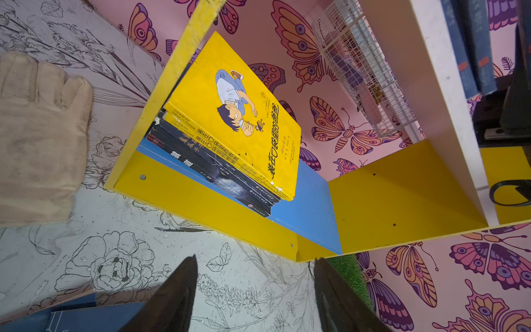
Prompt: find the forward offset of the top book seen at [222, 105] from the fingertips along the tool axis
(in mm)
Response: 175 mm

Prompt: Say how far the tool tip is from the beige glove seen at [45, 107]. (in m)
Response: 0.385 m

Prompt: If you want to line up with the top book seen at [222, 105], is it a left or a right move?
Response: left

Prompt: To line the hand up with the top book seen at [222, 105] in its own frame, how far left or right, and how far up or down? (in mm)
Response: left: 38 mm / up: 43 mm

